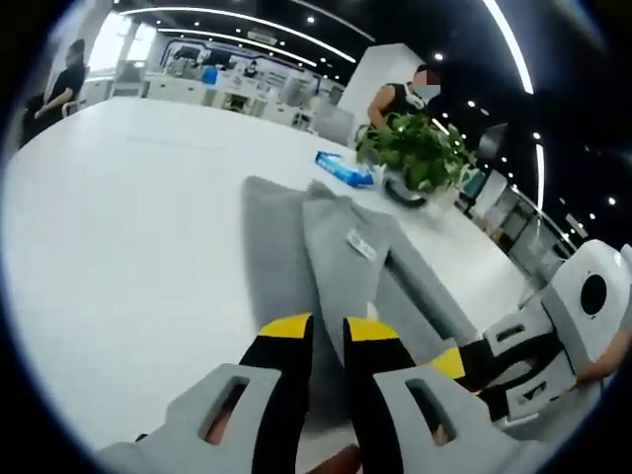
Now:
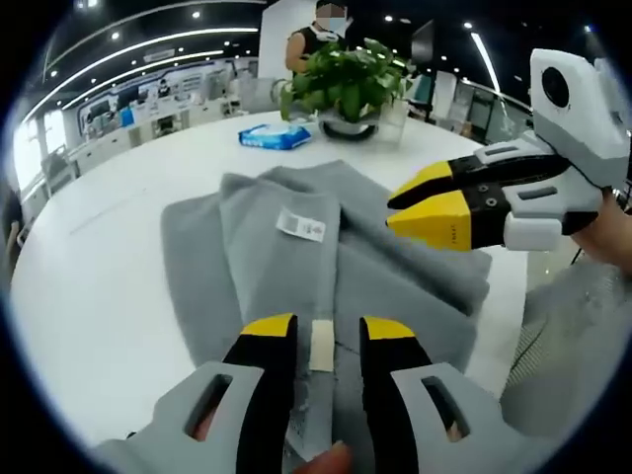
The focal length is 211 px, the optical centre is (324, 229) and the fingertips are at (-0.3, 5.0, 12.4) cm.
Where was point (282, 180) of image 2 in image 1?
[351, 209]
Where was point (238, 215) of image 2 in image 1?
[319, 216]
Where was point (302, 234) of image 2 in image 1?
[362, 251]
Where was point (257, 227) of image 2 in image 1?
[333, 232]
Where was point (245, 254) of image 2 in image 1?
[323, 246]
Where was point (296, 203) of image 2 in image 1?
[361, 229]
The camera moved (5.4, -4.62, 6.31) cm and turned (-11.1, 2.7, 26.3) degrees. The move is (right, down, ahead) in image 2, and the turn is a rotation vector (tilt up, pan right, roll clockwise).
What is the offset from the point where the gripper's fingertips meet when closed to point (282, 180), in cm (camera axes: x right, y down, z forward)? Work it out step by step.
Same point in image 1: (351, 209)
Lens distortion: small
Without the rotation = (351, 209) rotated by (11.1, -2.7, -26.3) degrees = (321, 160)
Disparity in x = 321 - 282 = 39 px
Pixels from centre = 321 - 324 = -3 px
Depth = (focal length * move right - pixels from centre * move ahead) / disparity = (211 * 5.4 - (-3) * 6.31) / 39 = (1139.4 - (-18.93)) / 39 = 1158.33 / 39 = 29.7 cm
Right of the camera: about -6.1 cm
Down from the camera: about -7.2 cm
From the fingertips = (right, down, depth) - fingertips = (-6.1, -7.2, 29.7) - (-0.3, 5.0, 12.4) = (-5.8, -12.2, 17.3) cm
Between the fingers? no
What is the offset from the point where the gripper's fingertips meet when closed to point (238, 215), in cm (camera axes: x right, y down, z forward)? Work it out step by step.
Same point in image 1: (319, 216)
Lens distortion: too large to triangulate
Depth by eye: about 21.2 cm
Right of the camera: about -9.3 cm
Down from the camera: about -1.5 cm
From the fingertips = (right, down, depth) - fingertips = (-9.3, -1.5, 21.2) - (-0.3, 5.0, 12.4) = (-9.0, -6.5, 8.8) cm
Between the fingers? no
